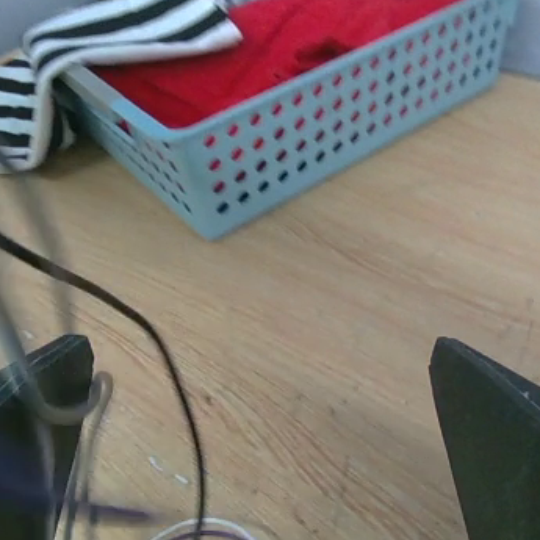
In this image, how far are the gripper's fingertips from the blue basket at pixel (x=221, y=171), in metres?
roughly 0.211 m
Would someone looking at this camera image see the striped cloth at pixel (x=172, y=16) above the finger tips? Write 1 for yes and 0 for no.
1
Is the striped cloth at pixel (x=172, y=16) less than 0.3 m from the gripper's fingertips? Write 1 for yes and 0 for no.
0
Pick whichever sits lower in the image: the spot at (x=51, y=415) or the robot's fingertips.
the spot at (x=51, y=415)
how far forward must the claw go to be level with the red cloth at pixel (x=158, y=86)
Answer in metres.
roughly 0.293 m
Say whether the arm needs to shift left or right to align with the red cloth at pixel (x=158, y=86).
left
